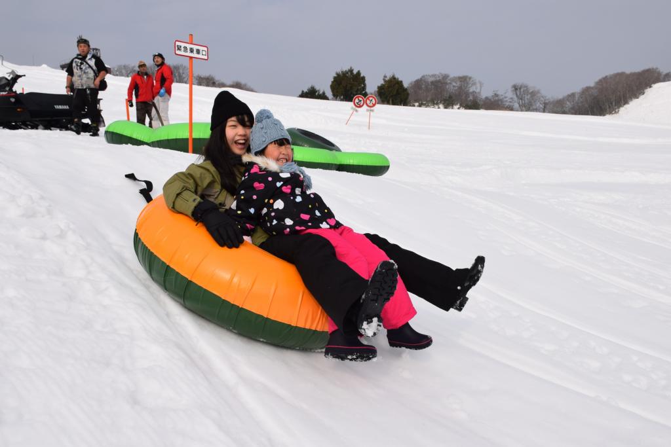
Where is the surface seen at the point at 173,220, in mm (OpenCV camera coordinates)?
(-840, -14, 2436)

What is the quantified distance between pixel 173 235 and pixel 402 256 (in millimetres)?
1182

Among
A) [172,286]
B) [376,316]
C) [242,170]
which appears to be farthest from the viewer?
[242,170]

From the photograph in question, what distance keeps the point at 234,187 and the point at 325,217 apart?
64 cm

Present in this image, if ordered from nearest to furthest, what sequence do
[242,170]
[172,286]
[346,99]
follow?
[172,286] → [242,170] → [346,99]

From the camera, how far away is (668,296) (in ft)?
14.1

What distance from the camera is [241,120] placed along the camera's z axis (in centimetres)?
292

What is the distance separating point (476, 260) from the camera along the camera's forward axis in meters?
2.34

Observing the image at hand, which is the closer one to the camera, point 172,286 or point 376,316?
point 376,316

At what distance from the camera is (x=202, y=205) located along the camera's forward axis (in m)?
2.38

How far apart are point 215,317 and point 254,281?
26 cm

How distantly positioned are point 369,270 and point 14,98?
309 inches

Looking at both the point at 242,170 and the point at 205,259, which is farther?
the point at 242,170

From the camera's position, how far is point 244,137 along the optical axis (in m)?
2.93

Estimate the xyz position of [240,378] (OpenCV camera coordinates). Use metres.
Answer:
(-0.41, 0.66, 2.00)

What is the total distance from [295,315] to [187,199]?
83cm

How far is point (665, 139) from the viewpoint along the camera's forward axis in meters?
15.1

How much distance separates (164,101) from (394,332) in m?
8.77

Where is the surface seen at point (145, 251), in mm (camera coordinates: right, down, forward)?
(-998, 148, 2465)

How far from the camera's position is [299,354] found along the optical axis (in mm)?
2391

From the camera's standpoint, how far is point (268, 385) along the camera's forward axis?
6.68 ft

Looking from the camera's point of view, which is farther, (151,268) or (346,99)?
(346,99)

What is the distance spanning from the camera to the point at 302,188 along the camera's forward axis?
257cm
